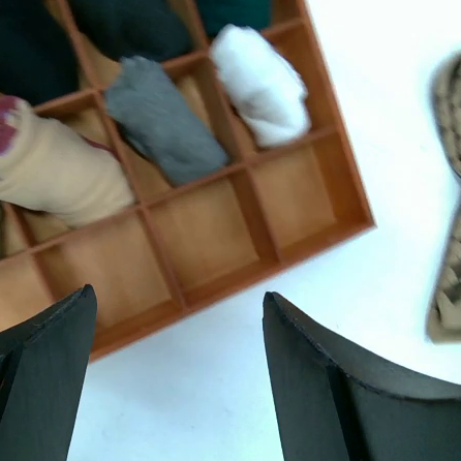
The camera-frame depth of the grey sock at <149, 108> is 262 mm.
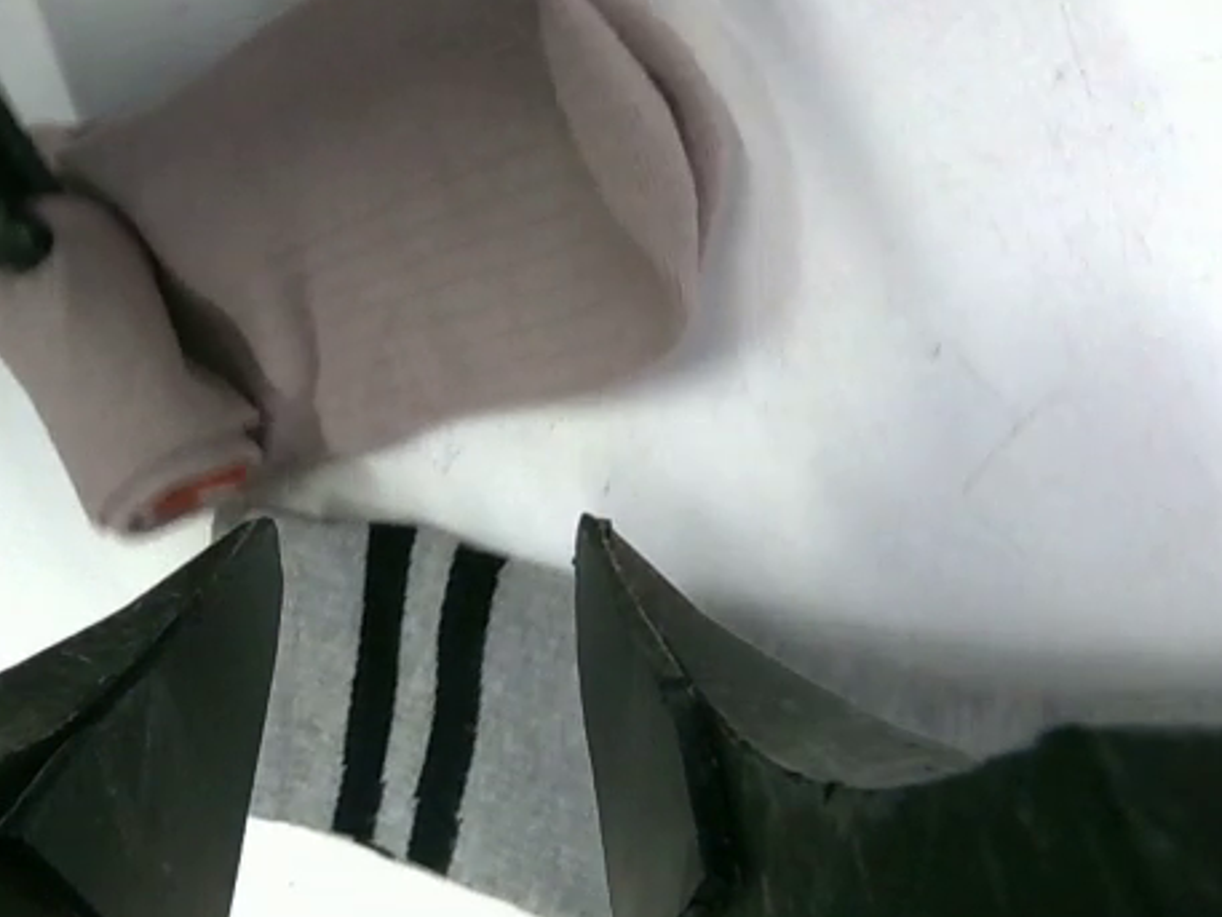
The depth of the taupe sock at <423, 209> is 193 mm.
